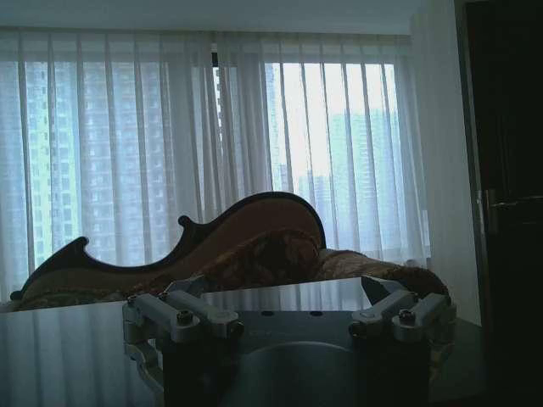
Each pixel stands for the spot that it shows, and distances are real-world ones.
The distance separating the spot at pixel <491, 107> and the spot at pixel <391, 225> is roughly 1.21 meters.
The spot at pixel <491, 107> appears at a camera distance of 1.73 meters.
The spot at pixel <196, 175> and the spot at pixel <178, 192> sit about 0.18 meters from each other.
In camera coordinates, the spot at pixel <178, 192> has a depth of 2.44 meters.
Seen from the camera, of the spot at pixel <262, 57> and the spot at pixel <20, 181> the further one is the spot at pixel <262, 57>.
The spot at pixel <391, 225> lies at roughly 2.71 meters from the camera.
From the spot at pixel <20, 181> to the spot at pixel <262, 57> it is 1.98 meters.
